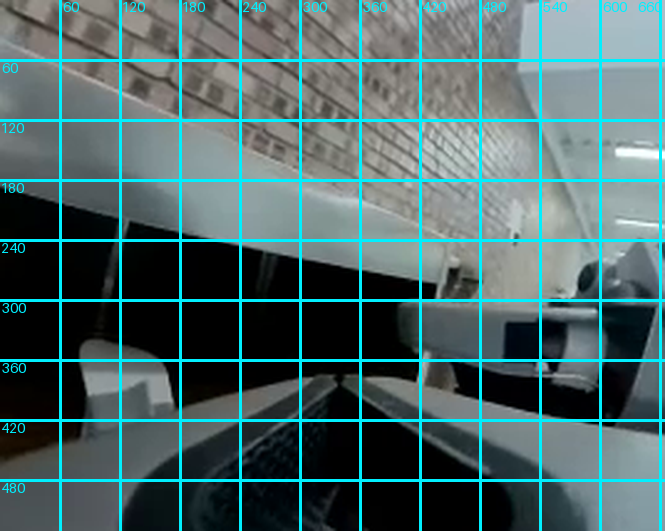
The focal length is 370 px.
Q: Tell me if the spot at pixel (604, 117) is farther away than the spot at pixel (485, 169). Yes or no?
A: Yes
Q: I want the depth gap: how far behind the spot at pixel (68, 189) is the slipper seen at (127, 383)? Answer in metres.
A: Roughly 0.21 metres
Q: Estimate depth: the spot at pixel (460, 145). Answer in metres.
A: Roughly 1.73 metres
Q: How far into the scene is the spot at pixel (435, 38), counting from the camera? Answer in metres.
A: Roughly 1.39 metres
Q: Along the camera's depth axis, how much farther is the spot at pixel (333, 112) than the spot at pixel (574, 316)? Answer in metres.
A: Roughly 0.89 metres
